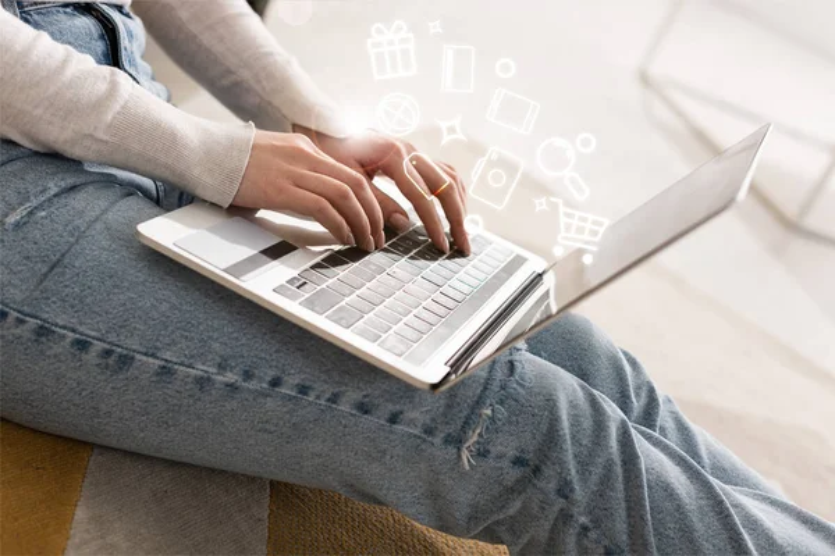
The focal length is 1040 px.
Distance between the laptop screen at x=626, y=238 and the laptop touchpad at x=235, y=248 please
[A] 24.7 cm
[B] 42.3 cm
Answer: A
From where this photo was taken, how far away is the laptop keyboard?
[A] 70.0 cm
[B] 131.0 cm
Answer: A
Need depth of the laptop touchpad from the camera.
[A] 30.0 cm
[B] 65.4 cm
[C] 142.6 cm
Answer: B
Depth reading at pixel x=312, y=396?
[A] 61.5 cm
[B] 26.4 cm
[C] 40.3 cm
[D] 93.9 cm
Answer: A
